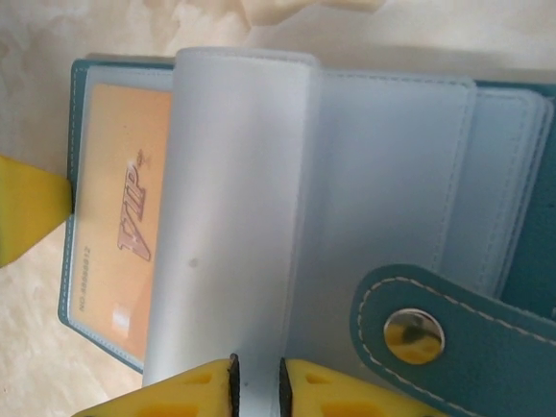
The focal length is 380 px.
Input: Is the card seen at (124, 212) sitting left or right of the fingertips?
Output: Left, judging by the image.
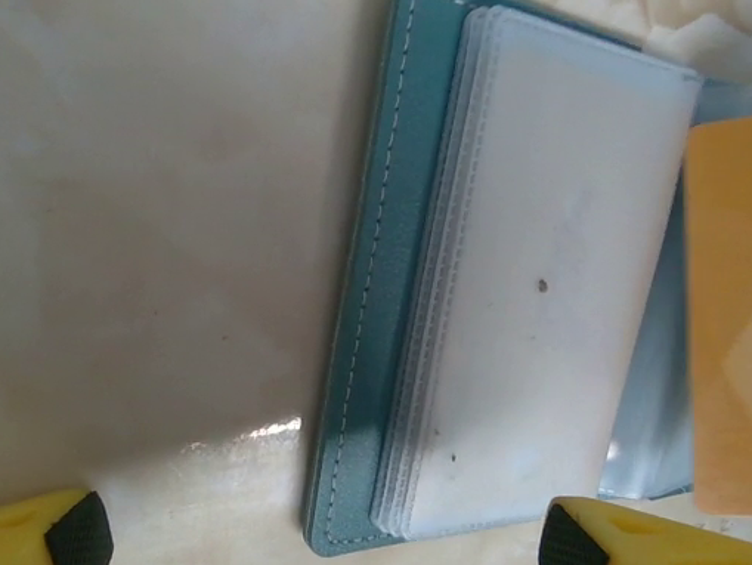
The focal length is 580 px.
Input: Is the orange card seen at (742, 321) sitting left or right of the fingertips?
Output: Right, judging by the image.
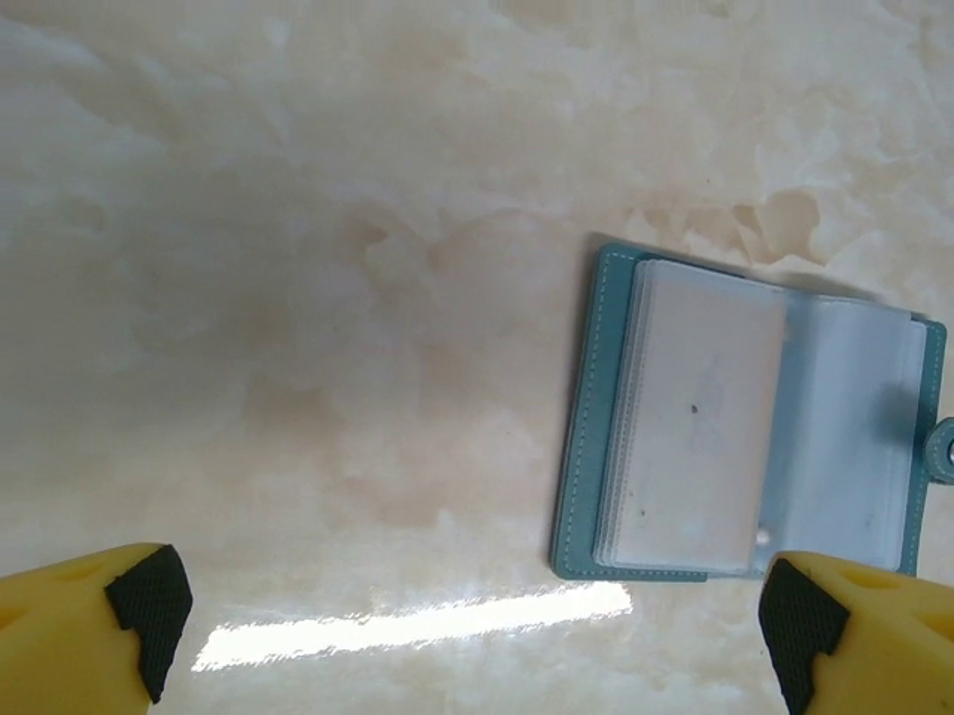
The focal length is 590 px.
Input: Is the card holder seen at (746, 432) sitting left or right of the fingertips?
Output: Right, judging by the image.
